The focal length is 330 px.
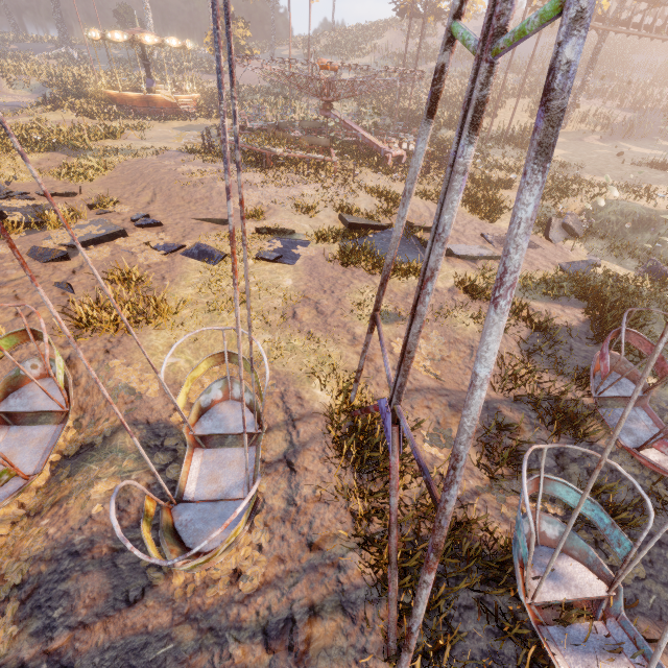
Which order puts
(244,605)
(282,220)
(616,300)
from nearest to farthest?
(244,605), (616,300), (282,220)

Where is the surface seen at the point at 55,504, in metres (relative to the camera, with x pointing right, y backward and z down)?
(-3.43, -4.12, 2.10)

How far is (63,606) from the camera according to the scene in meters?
3.13

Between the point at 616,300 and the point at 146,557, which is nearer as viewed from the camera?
the point at 146,557

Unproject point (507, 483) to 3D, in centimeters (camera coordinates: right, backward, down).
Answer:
(239, -459, 206)

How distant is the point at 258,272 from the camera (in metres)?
8.24

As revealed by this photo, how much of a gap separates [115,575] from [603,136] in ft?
127

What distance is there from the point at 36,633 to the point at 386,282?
14.7 feet

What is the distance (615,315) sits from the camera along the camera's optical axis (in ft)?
24.3

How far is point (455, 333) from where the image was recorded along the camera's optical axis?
7.04 m

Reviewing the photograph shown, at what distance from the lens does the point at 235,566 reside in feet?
12.0

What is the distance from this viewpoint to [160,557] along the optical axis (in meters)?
2.85

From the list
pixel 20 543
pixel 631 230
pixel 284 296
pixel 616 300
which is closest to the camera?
pixel 20 543

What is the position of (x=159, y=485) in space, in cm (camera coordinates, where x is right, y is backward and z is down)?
(-221, -422, 192)

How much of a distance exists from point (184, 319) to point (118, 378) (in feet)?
5.29

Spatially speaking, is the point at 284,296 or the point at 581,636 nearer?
the point at 581,636

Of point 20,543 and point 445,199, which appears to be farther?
point 20,543

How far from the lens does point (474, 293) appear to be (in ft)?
26.7

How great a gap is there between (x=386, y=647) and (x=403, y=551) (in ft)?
2.52

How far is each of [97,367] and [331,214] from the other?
8.85 m

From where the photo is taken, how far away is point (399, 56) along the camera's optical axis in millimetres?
49656

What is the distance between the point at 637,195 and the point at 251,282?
14.3 meters

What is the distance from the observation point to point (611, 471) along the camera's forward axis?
4.76m
